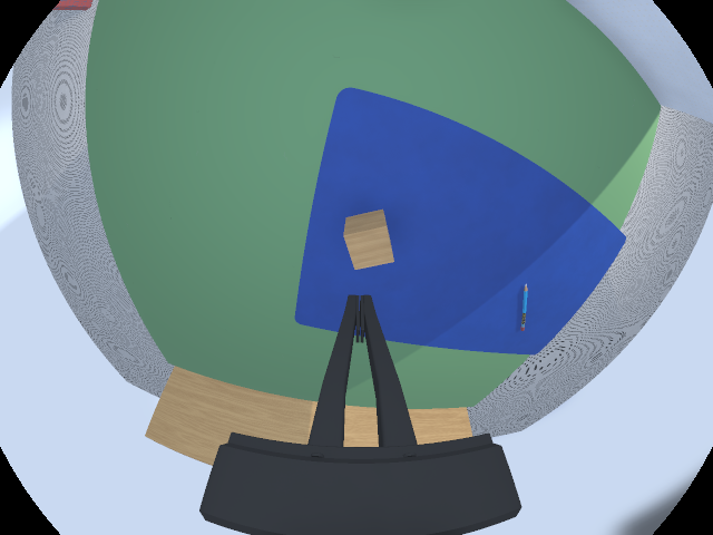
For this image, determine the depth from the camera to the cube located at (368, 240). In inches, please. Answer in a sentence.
Relative to the camera, the cube located at (368, 240) sits at a depth of 10.5 inches.
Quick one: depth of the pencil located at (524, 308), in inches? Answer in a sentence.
Seen from the camera, the pencil located at (524, 308) lies at a depth of 15.1 inches.
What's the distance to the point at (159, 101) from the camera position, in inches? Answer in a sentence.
In camera coordinates, the point at (159, 101) has a depth of 7.8 inches.
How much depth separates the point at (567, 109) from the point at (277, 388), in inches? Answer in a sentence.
Compared with the point at (567, 109), the point at (277, 388) is farther from the lens by 15.5 inches.
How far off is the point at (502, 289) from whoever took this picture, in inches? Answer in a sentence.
The distance from the camera to the point at (502, 289) comes out to 14.4 inches.
